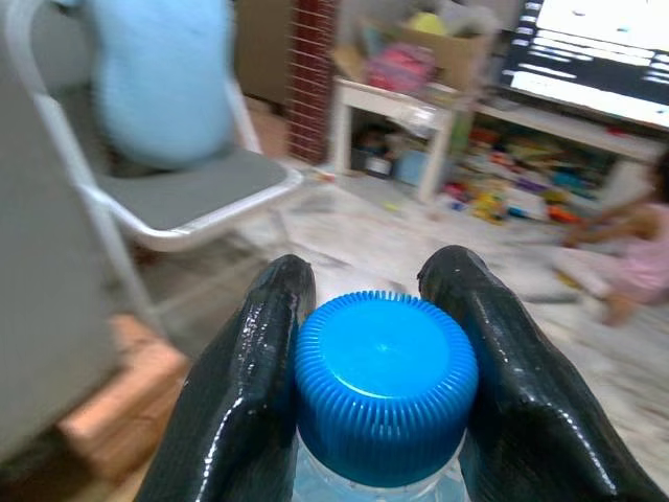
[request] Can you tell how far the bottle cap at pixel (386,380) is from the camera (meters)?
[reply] 0.063 meters
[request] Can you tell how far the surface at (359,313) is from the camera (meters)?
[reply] 0.074 meters
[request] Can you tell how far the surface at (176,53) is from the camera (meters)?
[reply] 0.901 meters
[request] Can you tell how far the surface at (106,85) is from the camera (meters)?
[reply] 0.856 meters
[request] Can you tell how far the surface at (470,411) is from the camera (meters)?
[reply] 0.065 meters
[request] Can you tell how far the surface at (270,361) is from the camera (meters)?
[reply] 0.062 meters
